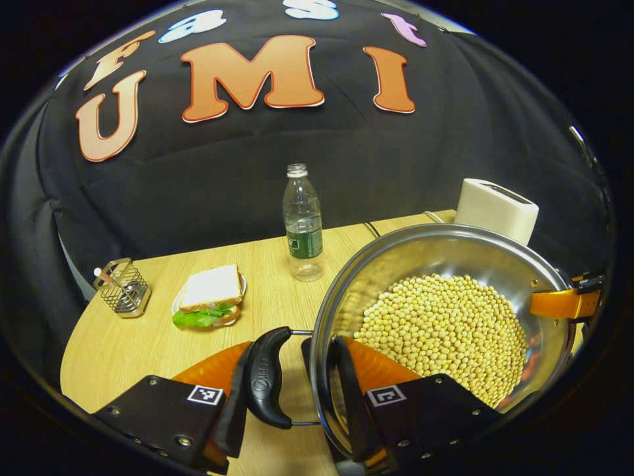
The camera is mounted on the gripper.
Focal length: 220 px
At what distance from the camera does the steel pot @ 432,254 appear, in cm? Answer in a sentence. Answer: Seen from the camera, the steel pot @ 432,254 lies at a depth of 20.2 cm.
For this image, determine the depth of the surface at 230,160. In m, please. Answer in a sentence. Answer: The depth of the surface at 230,160 is 0.454 m.
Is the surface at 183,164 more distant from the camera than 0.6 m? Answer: Nope
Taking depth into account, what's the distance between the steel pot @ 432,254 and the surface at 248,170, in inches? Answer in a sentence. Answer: The estimated distance from the surface at 248,170 to the steel pot @ 432,254 is 18.1 in.
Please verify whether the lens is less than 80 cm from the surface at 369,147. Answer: Yep
